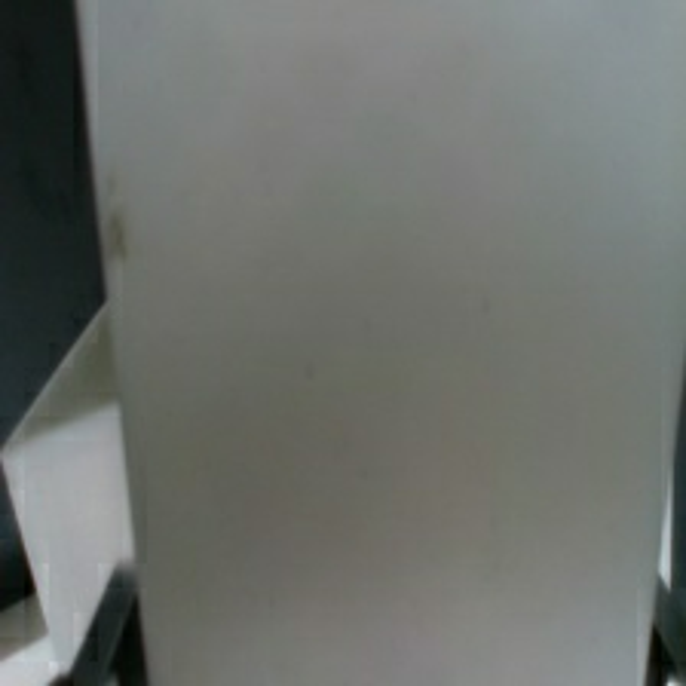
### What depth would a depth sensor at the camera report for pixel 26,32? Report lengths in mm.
I'd estimate 195 millimeters.

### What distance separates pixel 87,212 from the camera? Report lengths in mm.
209 millimeters from the camera.

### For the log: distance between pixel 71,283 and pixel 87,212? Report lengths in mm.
Close to 20 millimeters.

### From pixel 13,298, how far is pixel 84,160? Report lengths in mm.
About 48 millimeters.

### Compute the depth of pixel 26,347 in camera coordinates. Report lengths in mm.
216 millimeters.

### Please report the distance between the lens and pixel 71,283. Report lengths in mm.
Pixel 71,283 sits about 214 millimeters away.

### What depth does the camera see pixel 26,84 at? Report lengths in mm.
Looks like 198 millimeters.

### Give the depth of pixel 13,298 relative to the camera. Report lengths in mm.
212 millimeters from the camera.

